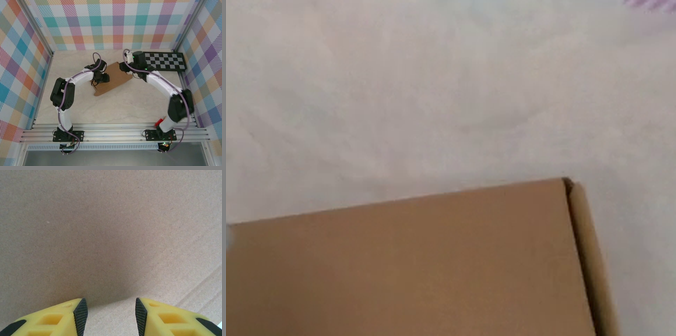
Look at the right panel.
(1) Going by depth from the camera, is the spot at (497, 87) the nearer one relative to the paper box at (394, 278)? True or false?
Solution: False
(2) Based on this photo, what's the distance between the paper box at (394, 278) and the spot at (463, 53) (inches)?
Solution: 9 in
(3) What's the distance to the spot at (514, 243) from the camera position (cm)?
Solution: 29 cm
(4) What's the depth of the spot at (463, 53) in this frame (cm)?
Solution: 45 cm
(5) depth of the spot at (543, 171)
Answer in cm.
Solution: 37 cm
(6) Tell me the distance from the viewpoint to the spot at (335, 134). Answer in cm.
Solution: 42 cm
